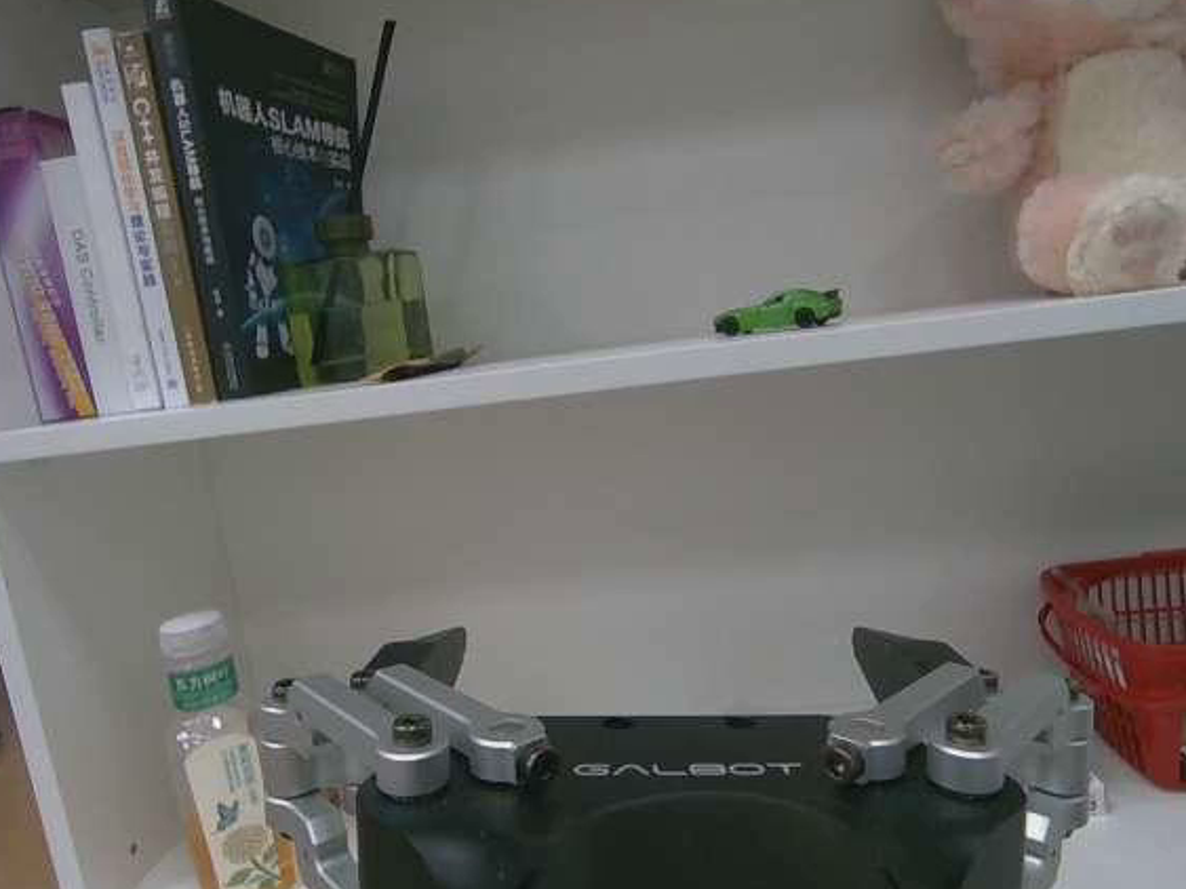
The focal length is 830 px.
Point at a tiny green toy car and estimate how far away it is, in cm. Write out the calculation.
Pixel: (778, 314)
Edge pixels: (715, 320), (843, 303)
Size in the image = √((843 − 715)² + (320 − 303)²) = 129 px
Real size ≈ 8.1 cm
Depth = focal length × real size / size in the image = 830 × 8.1 / 129 = 52.1 cm
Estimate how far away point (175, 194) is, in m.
0.525
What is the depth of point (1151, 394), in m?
0.672
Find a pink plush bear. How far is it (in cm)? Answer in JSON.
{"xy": [1121, 108], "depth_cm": 51.7}
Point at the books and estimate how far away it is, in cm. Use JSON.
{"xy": [154, 199], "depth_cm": 52.7}
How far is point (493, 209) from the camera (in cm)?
69.3
